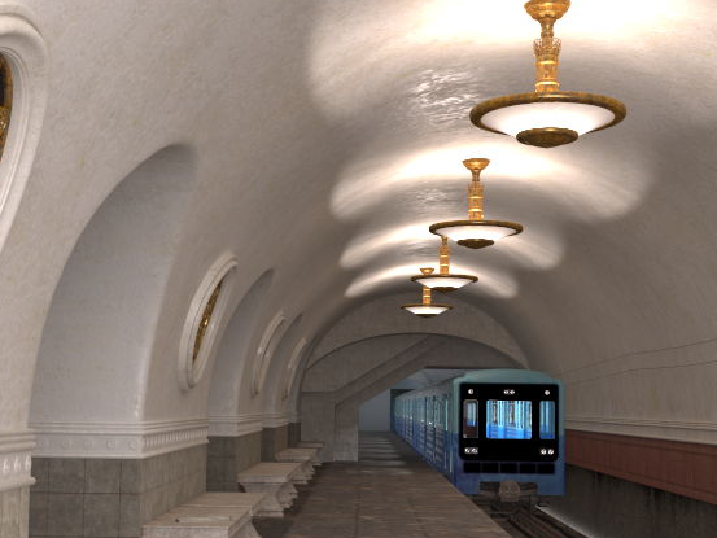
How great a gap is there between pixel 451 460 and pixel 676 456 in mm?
7781

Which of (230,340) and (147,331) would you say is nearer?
(147,331)

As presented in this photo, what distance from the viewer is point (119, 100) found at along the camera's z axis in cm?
519

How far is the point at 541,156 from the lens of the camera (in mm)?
11921

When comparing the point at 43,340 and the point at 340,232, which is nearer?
the point at 43,340

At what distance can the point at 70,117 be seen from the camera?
4.75 metres

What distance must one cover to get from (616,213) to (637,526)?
21.0ft

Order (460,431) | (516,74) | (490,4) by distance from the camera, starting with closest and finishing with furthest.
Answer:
(490,4) → (516,74) → (460,431)

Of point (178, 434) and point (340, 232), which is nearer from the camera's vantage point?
point (178, 434)

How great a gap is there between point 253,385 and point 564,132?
8.68 metres

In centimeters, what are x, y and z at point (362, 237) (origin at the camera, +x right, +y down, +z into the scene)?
(5, -43, 1599)

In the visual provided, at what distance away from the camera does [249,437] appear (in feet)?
50.7

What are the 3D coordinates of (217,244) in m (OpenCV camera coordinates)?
(-1.11, -0.19, 9.04)

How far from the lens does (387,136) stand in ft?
34.4

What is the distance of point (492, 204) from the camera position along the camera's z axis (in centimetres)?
1490

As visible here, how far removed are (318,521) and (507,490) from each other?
29.8 ft

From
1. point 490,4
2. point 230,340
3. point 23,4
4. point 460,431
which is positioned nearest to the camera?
point 23,4

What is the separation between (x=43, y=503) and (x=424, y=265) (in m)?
14.1

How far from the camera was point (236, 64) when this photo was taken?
6.31 m

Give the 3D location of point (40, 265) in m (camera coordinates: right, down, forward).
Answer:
(-1.41, -0.02, 5.09)

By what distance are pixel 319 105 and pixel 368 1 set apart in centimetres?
161

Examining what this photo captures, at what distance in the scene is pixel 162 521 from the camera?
8.23m

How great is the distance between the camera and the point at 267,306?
1407cm
